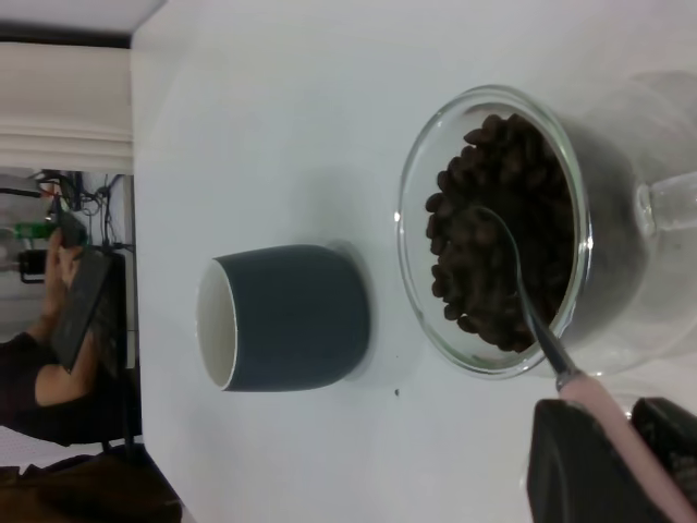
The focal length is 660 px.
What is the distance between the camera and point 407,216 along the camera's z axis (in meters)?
0.24

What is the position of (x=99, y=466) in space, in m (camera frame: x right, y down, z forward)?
(-0.729, 0.599, 2.008)

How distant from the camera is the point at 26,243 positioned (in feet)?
8.41

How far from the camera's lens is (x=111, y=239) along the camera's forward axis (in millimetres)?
1514

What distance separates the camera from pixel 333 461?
0.46 metres

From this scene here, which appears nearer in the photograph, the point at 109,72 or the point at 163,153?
the point at 163,153

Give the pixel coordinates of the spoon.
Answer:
[615,429]

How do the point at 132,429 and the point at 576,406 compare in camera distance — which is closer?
the point at 576,406

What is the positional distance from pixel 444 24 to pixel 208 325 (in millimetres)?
232

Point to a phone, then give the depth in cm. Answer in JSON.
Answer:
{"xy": [73, 229], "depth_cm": 199.1}

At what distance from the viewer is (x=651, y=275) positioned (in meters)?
0.23

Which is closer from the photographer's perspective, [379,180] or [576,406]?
[576,406]

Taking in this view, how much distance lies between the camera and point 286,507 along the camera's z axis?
1.775ft

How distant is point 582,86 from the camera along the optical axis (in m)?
0.26

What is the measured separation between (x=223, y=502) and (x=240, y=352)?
37.6 cm

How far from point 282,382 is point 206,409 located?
34.7 cm

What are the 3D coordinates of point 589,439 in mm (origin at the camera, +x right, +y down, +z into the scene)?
(39, 27, 106)

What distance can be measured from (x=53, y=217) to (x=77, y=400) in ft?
2.67

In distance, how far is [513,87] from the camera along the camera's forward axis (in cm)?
29.2
